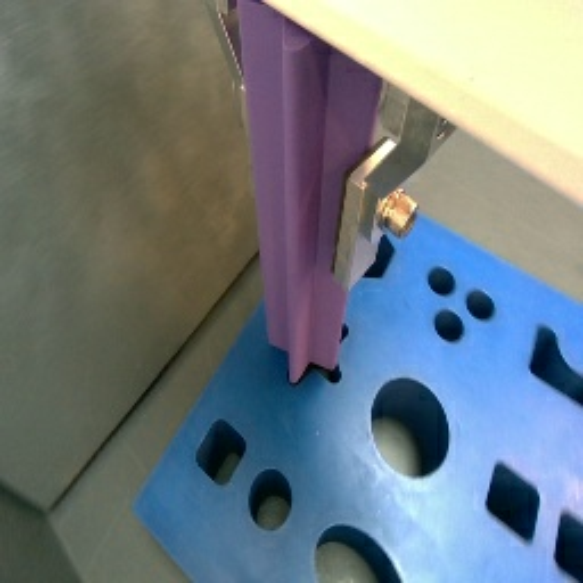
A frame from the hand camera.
The surface at (452, 304) sits 0.23 m from the camera.
Of the surface at (133, 559) and the surface at (162, 422), the shallower in depth is the surface at (133, 559).
The nearer to the camera, of the surface at (226, 121) and the surface at (534, 415), is the surface at (534, 415).
The surface at (21, 561) has a depth from the camera of 0.19 m.
From the viewpoint of this photo, the surface at (358, 331) is 0.23 m away.
